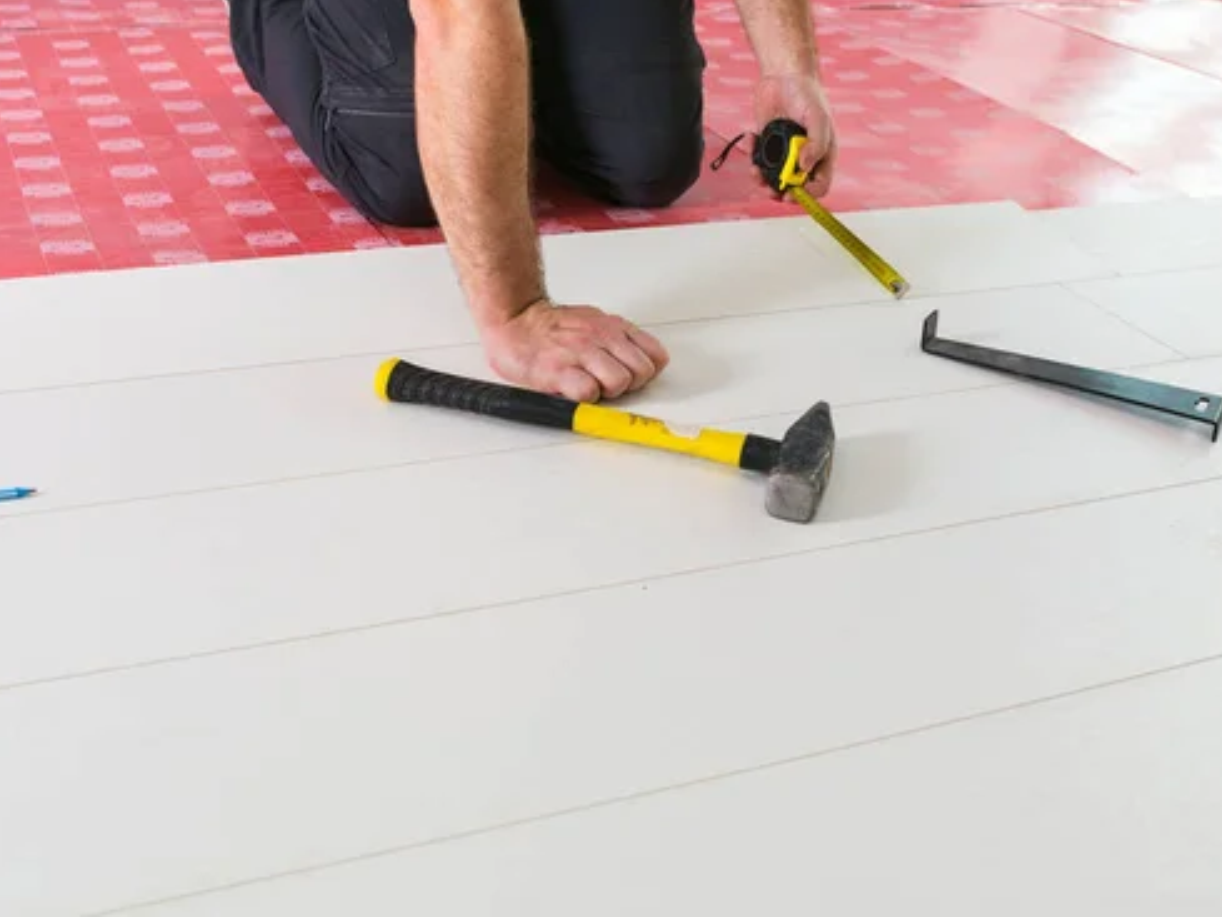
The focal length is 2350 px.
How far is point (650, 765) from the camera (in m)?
1.183
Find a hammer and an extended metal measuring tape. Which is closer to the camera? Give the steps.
Hammer: pixel (606, 423), depth ≈ 142.8 cm
Extended metal measuring tape: pixel (793, 178), depth ≈ 173.5 cm
Compare the depths: 142.8 < 173.5
Closer to the camera: hammer
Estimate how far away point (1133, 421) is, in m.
1.484
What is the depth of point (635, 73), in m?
1.924
